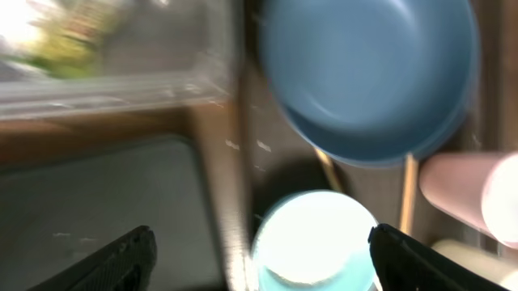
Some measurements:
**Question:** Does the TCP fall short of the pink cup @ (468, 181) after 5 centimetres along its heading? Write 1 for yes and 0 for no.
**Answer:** 1

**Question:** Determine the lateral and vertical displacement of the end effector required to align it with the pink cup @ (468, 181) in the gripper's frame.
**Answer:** 18.3 centimetres right and 5.7 centimetres down

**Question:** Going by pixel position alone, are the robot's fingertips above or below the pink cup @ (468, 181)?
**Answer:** below

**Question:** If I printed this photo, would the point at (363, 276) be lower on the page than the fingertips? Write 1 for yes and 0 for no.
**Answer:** 1

